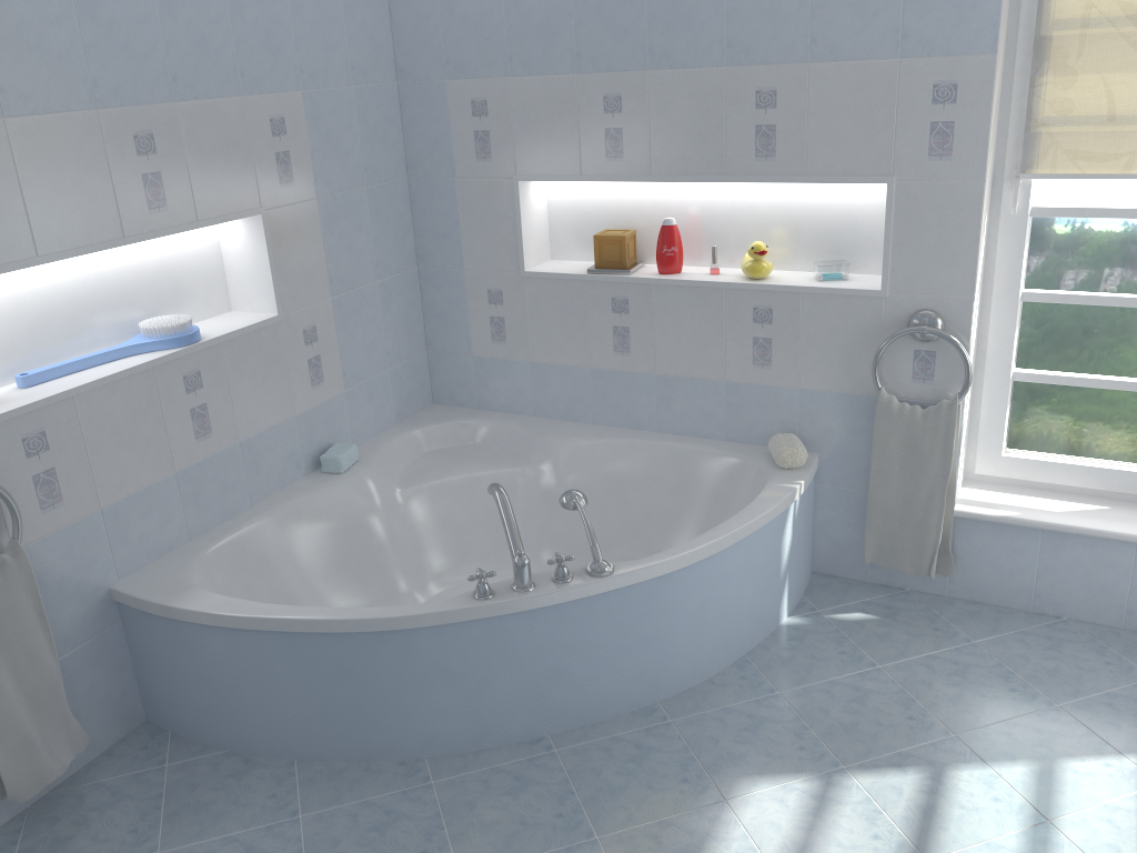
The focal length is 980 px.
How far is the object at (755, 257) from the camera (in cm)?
321.6
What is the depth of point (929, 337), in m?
2.96
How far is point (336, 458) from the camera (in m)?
3.35
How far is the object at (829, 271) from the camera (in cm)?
314.9
